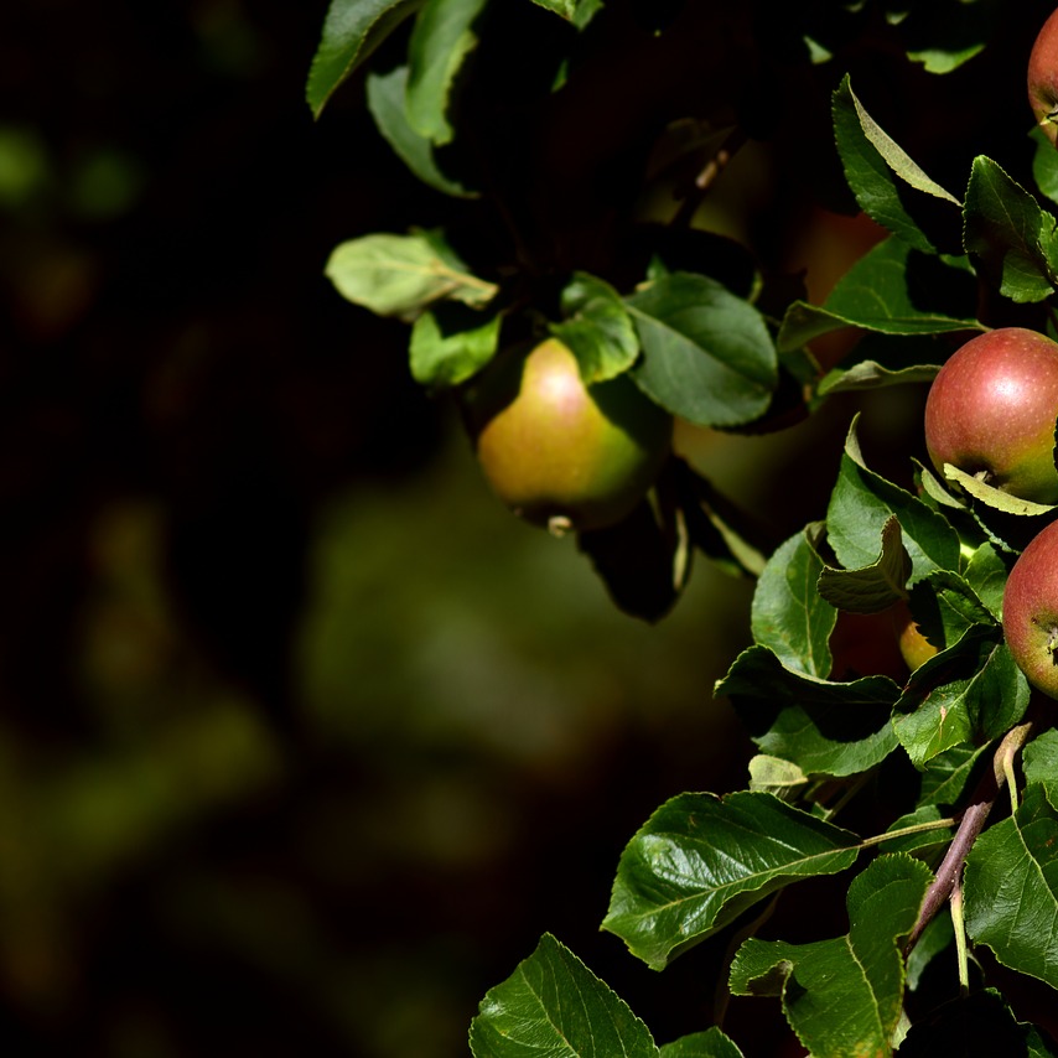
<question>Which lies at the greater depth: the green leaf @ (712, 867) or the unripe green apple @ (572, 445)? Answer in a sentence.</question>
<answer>Of the green leaf @ (712, 867) and the unripe green apple @ (572, 445), the one farther from the camera is the unripe green apple.</answer>
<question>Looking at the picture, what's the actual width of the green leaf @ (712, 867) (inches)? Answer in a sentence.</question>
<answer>A grasp on the green leaf @ (712, 867) requires a jaw opening of about 1.6 inches.</answer>
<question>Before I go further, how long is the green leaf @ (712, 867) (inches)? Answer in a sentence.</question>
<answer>The maximum extent of the green leaf @ (712, 867) is roughly 3.1 inches.</answer>
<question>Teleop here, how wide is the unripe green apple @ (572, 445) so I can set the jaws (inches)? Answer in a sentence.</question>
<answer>The breadth of the unripe green apple @ (572, 445) is about 2.9 inches.</answer>
